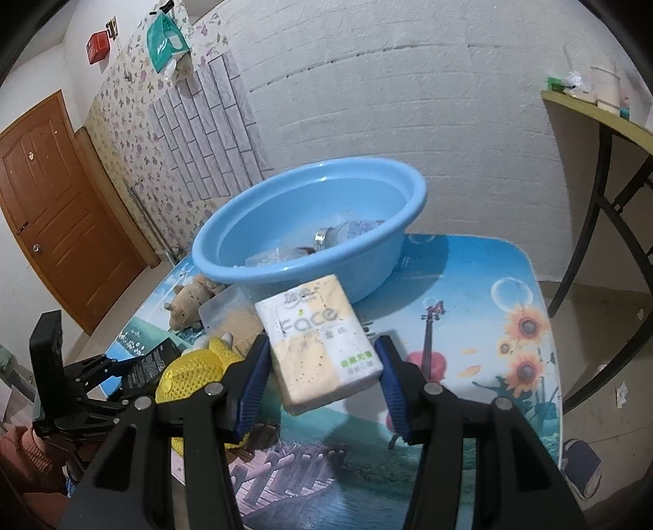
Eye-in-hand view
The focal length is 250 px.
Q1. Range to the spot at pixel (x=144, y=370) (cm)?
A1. Approx. 20.9 cm.

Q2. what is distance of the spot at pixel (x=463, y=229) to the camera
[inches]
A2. Approx. 28.6 in.

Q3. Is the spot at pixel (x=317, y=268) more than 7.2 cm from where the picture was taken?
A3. Yes.

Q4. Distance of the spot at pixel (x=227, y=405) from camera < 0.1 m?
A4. Yes.

